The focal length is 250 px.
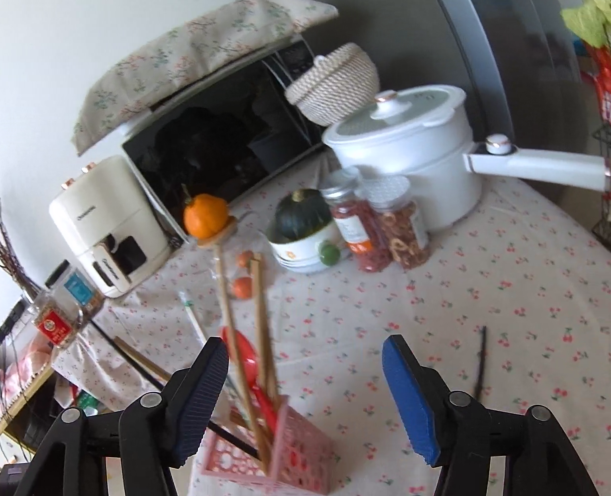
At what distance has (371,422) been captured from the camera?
255 millimetres

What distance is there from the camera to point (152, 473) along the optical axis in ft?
0.147

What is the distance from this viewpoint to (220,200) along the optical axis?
483 millimetres

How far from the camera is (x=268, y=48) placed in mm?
519

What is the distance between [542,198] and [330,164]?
48.9 cm

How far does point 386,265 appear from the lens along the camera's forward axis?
42.3cm

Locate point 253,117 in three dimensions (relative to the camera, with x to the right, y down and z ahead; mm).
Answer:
(-108, -274, 570)

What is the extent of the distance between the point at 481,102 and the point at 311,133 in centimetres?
38.5

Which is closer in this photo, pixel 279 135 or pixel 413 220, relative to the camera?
pixel 413 220

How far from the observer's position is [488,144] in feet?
1.048

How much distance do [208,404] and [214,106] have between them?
571 mm

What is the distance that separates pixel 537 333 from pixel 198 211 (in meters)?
0.498

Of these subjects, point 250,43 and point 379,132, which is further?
point 250,43

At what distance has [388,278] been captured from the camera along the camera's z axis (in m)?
0.405

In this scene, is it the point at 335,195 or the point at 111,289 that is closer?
the point at 335,195

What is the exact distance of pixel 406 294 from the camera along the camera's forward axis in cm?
36.5

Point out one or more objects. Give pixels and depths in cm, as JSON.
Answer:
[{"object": "white pot", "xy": [408, 151], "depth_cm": 34.3}, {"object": "green squash", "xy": [301, 214], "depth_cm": 46.8}, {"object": "microwave", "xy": [225, 151], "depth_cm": 56.7}]

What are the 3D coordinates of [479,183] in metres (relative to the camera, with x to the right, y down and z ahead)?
(0.273, -0.105, 0.401)
